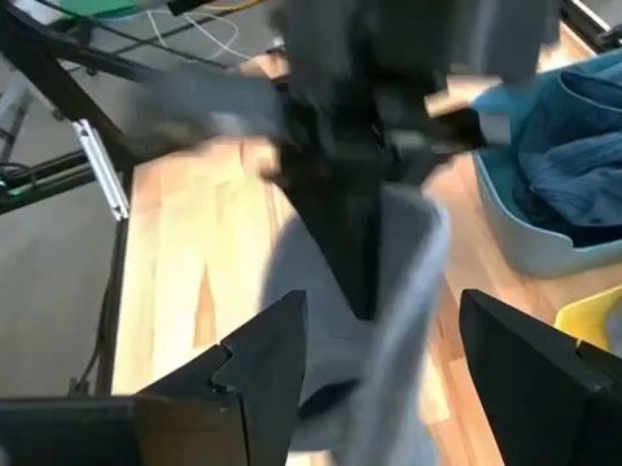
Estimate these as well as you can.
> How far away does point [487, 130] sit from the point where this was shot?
8.1 in.
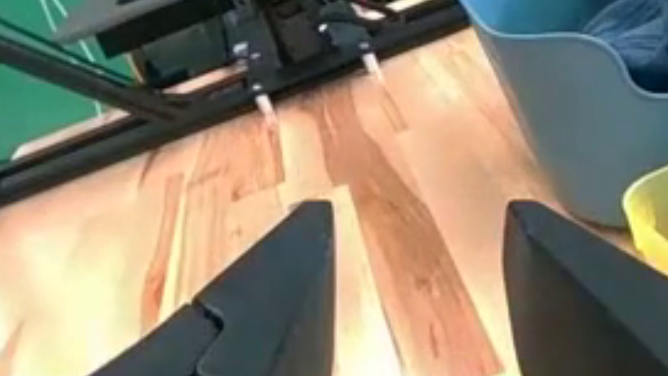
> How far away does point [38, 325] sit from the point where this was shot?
21.5 in.
